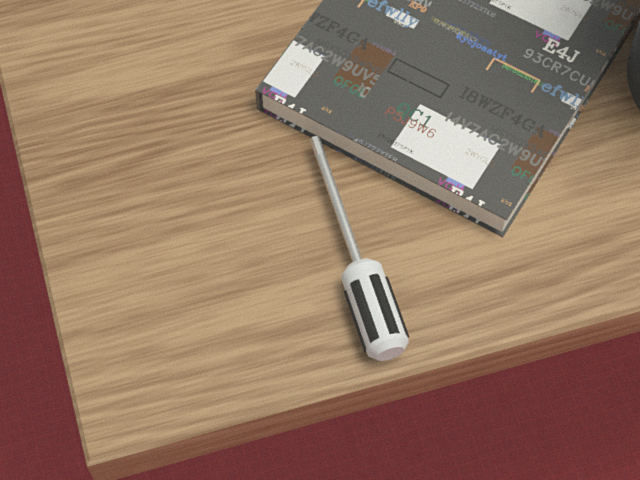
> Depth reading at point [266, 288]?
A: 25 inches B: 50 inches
A: 25 inches
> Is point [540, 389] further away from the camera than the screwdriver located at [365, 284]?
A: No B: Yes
B: Yes
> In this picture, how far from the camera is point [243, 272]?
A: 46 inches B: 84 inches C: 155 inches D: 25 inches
D: 25 inches
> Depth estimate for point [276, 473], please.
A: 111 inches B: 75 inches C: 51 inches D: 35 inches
C: 51 inches
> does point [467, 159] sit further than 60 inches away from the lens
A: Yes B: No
B: No
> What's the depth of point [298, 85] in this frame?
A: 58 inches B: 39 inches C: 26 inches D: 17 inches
C: 26 inches
